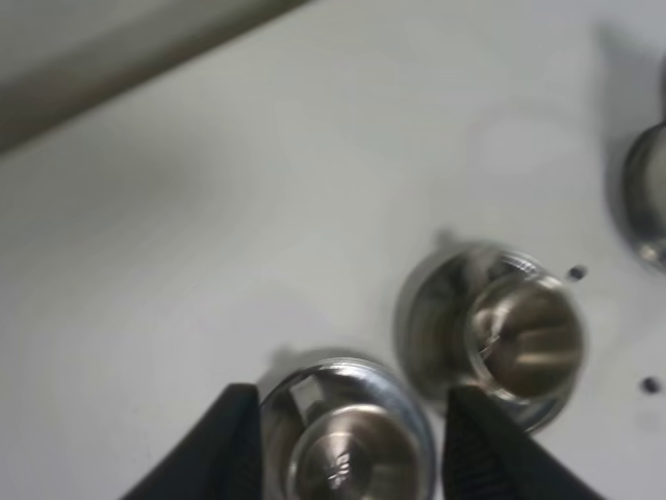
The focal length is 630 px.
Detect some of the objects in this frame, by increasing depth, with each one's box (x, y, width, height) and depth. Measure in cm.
- stainless steel bowl: [287, 405, 137, 95]; 27.5 cm
- stainless steel cup: [262, 358, 174, 142]; 27.8 cm
- stainless steel bowl: [261, 358, 175, 142]; 28.9 cm
- stainless steel bowl: [396, 244, 178, 187]; 31.7 cm
- stainless steel bowl: [463, 275, 120, 125]; 31.8 cm
- stainless steel cup: [395, 243, 189, 188]; 32.1 cm
- small black object: [567, 265, 21, 16]; 35.5 cm
- stainless steel bowl: [611, 124, 55, 148]; 36.7 cm

